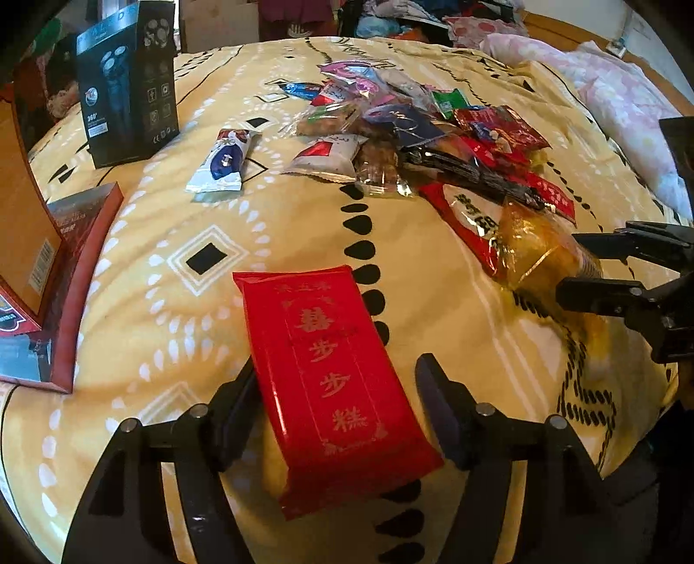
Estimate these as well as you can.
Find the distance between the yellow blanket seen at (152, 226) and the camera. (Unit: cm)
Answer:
Depth: 14.8 centimeters.
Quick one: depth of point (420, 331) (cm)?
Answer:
Somewhere near 12.8 centimeters.
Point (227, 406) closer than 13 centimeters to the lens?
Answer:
yes
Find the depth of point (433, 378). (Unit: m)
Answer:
It's roughly 0.094 meters from the lens.
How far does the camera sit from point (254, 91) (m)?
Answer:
About 0.302 meters.
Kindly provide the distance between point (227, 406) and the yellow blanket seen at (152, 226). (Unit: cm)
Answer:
Around 14.7 centimeters, point to point.
